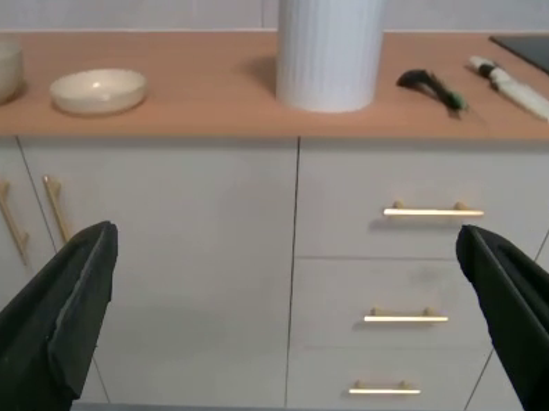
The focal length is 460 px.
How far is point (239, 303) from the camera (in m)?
0.78
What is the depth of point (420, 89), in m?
0.66
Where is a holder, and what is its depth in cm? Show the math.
Pixel: (330, 53)
Edges: (277, 56), (379, 56)
Size in the image = 379 − 277 = 102 px
Real size ≈ 12.9 cm
Depth = focal length × real size / size in the image = 460 × 12.9 / 102 = 58.2 cm
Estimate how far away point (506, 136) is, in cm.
56.9
